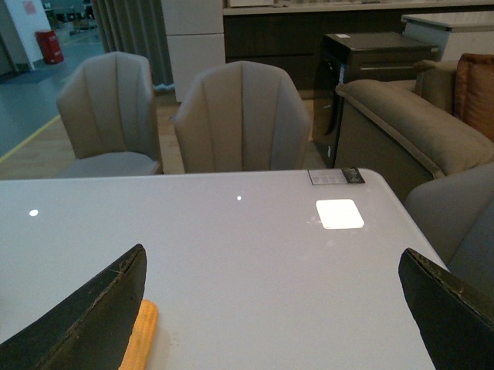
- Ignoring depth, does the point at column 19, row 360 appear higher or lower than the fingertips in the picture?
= Lower.
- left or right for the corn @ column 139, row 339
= left
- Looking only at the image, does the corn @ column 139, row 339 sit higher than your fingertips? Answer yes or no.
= No.
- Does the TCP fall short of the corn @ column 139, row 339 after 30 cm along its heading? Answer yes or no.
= No.
